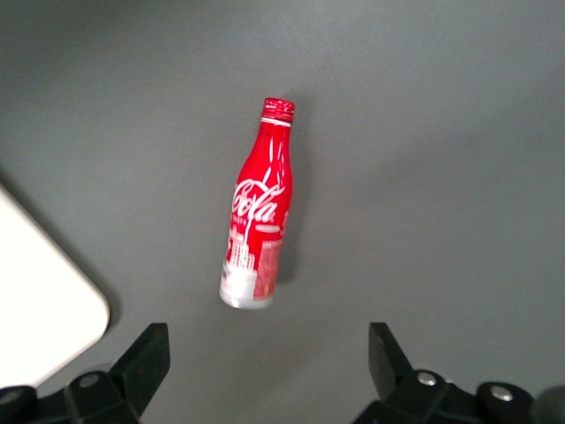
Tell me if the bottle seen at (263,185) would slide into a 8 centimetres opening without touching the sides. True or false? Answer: True
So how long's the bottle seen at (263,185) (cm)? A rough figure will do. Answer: 19 centimetres
